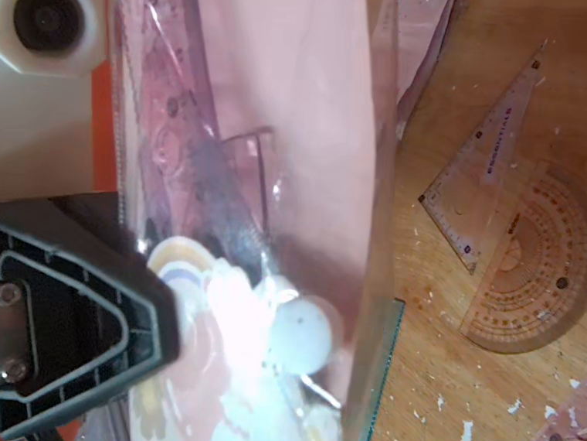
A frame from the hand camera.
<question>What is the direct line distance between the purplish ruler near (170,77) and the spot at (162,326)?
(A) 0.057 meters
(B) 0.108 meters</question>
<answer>(A)</answer>
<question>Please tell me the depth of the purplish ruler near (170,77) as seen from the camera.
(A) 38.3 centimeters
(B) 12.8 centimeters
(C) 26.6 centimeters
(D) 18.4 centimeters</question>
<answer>(B)</answer>
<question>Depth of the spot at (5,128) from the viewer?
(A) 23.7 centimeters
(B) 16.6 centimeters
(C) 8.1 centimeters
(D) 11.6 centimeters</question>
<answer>(B)</answer>
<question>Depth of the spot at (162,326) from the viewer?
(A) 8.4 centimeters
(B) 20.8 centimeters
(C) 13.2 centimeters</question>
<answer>(C)</answer>
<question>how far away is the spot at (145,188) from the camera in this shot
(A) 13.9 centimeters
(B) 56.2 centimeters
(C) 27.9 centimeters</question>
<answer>(A)</answer>
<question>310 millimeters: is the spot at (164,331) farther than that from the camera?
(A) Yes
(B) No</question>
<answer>(B)</answer>
